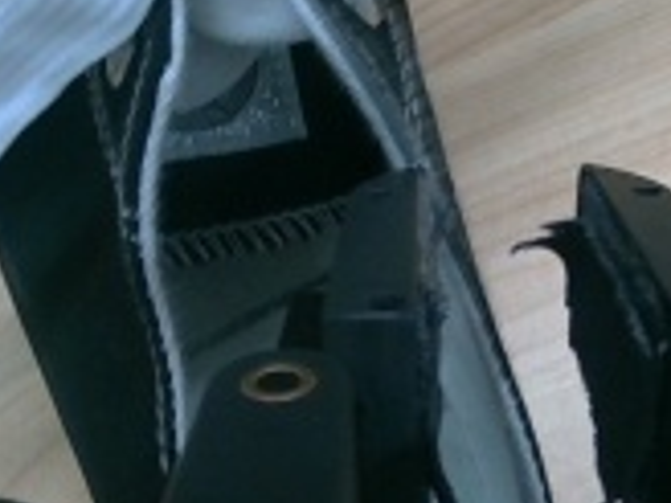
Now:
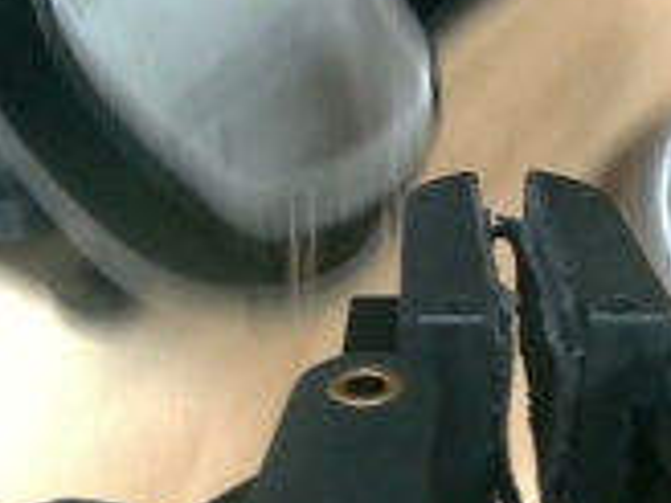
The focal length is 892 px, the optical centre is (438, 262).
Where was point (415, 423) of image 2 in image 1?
on the gripper
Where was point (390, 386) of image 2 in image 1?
on the gripper
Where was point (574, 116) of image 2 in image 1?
out of view
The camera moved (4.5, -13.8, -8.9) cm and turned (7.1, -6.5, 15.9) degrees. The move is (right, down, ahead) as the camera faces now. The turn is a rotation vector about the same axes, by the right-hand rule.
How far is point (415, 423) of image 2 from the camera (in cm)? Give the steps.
In image 1: it moves with the camera, so can't triangulate
Estimated depth ≈ 7.3 cm
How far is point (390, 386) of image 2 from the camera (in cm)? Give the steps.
In image 1: it moves with the camera, so can't triangulate
Estimated depth ≈ 7.8 cm
